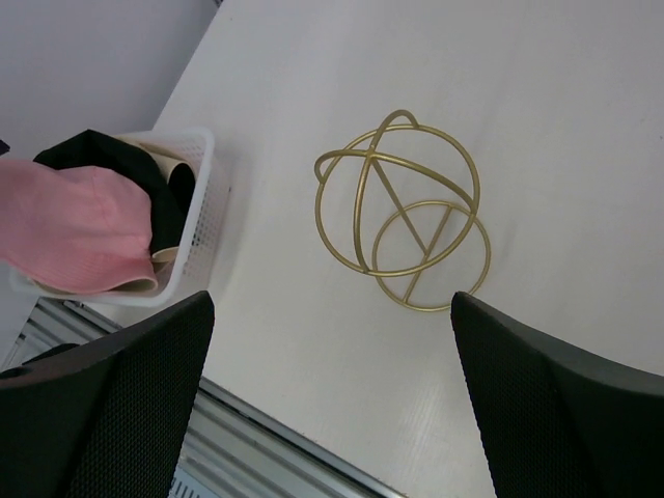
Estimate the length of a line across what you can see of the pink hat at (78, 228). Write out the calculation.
True size: about 16.4 cm
Edge pixels: (78, 168), (78, 293)
Apparent size = 293 - 168 = 125 px
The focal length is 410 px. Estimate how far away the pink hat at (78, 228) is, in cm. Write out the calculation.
Distance from the camera = focal length * true size / apparent size = 410 * 16.4 / 125 = 53.8 cm
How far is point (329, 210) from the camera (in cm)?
58.1
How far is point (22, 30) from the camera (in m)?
0.626
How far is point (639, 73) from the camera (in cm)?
47.5
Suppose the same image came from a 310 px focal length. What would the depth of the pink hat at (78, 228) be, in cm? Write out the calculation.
Distance from the camera = focal length * true size / apparent size = 310 * 16.4 / 125 = 40.7 cm
